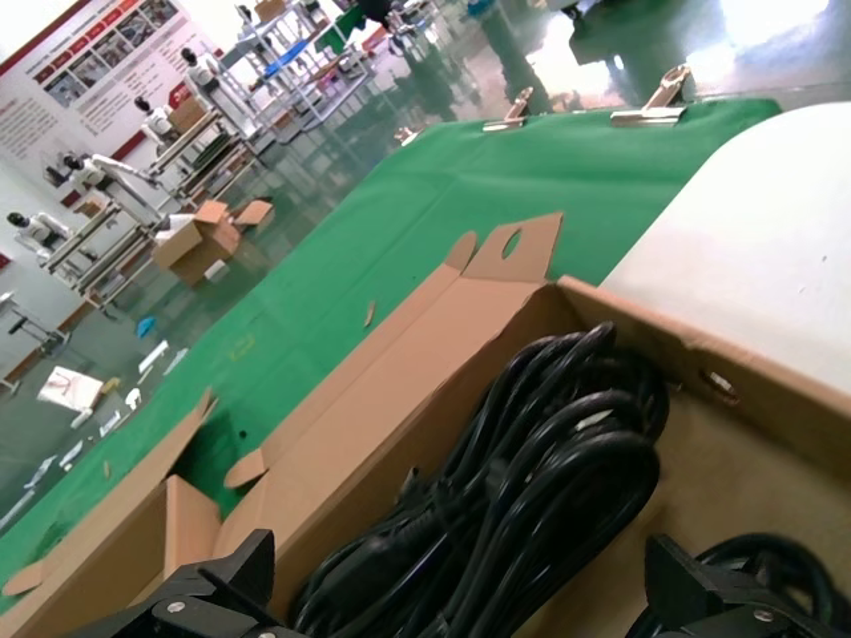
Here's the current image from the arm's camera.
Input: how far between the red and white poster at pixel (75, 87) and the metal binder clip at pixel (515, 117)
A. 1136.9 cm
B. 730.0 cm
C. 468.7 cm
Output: B.
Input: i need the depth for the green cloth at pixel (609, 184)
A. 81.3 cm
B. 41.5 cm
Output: B.
